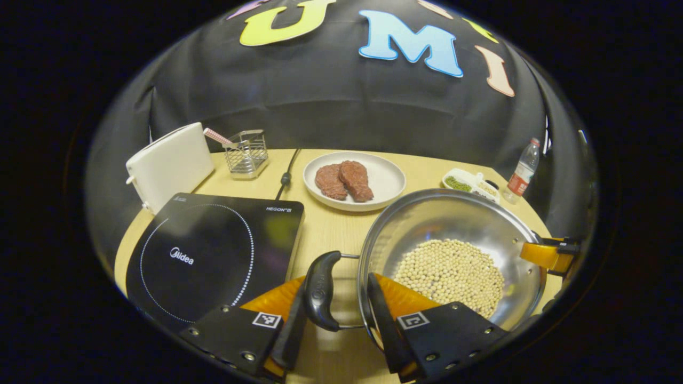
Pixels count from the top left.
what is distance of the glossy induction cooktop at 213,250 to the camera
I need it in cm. 15.5 cm
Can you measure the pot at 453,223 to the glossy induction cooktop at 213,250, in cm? 34.4 cm
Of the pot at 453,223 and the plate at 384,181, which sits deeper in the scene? The plate
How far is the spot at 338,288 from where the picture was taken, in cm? 18.8 cm
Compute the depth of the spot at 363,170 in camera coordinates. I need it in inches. 15.7 in
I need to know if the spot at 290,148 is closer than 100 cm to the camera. Yes
